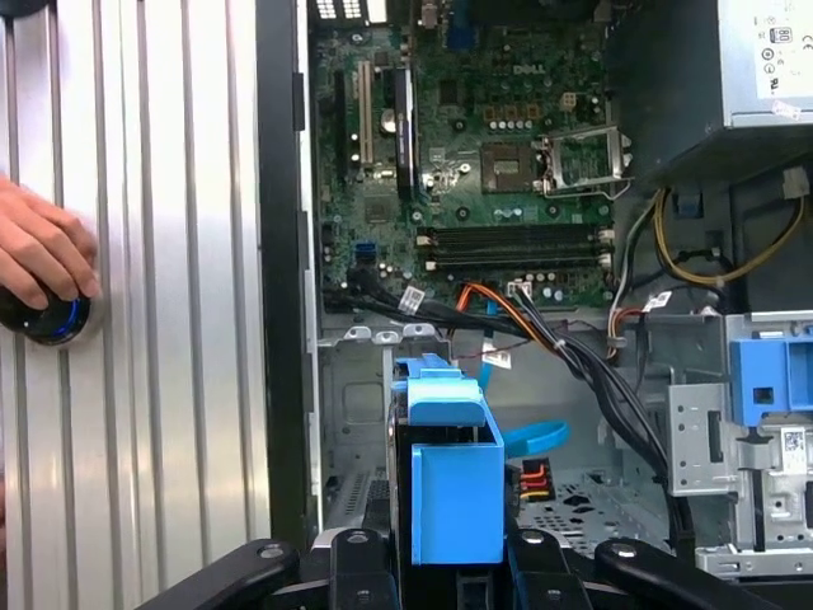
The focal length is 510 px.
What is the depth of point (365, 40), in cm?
42.7
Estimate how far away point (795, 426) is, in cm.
27.0
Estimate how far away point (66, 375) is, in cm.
44.4
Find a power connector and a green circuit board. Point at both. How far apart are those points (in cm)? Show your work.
Power connector: pixel (797, 183), depth ≈ 34.1 cm
Green circuit board: pixel (489, 102), depth ≈ 42.4 cm
Gap across the image ≈ 21.6 cm
Depth gap = 42.4 − 34.1 = 8.3 cm
Distance = √(gap across the image² + depth gap²) = √(21.6² + 8.3²) = 23.1 cm
